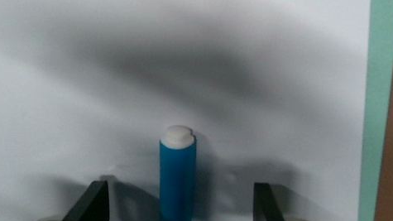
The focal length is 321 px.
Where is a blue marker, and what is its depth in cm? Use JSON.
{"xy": [175, 203], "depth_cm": 14.5}
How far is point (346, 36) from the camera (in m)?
0.141
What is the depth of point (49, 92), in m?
0.147
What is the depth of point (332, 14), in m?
0.140
